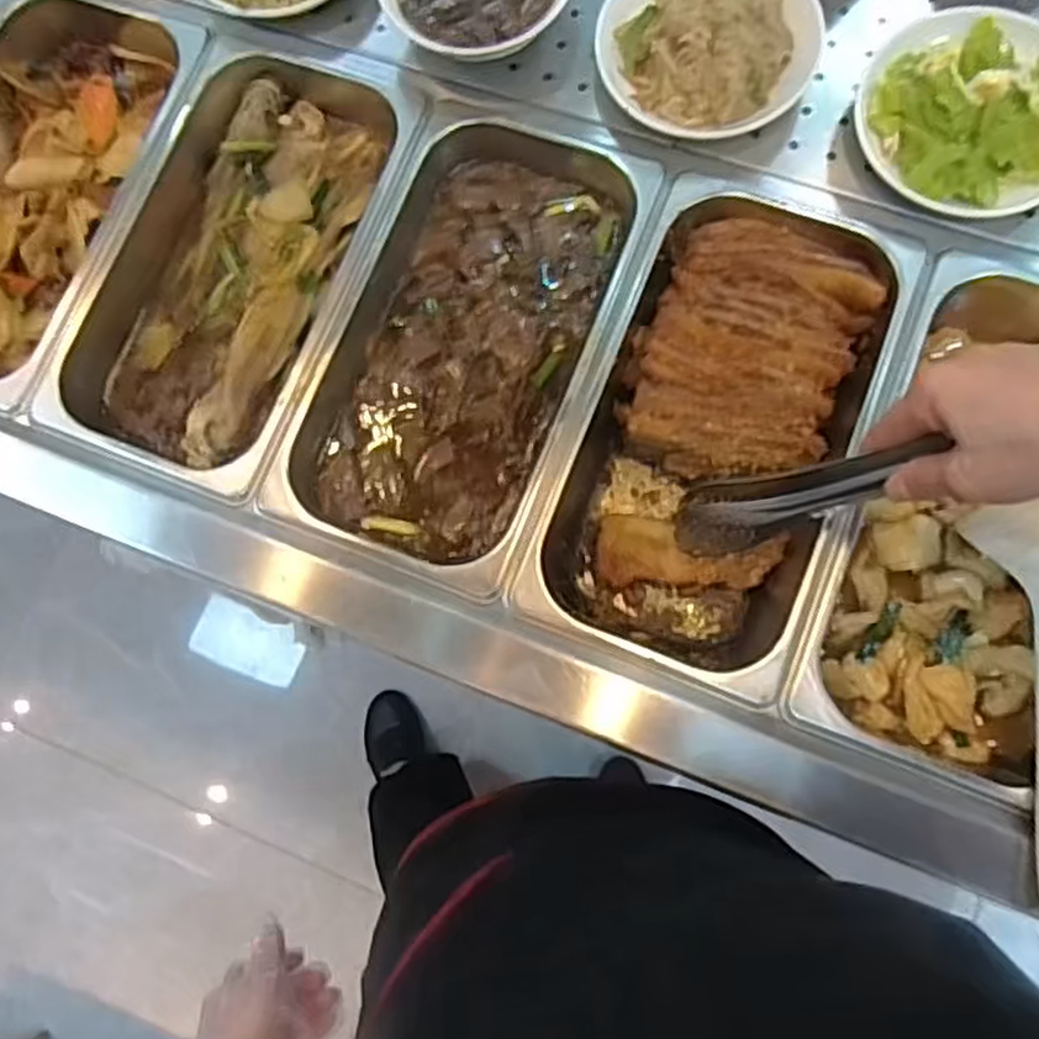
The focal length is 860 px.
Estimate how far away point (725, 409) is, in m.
0.525
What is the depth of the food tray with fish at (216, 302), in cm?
60.4
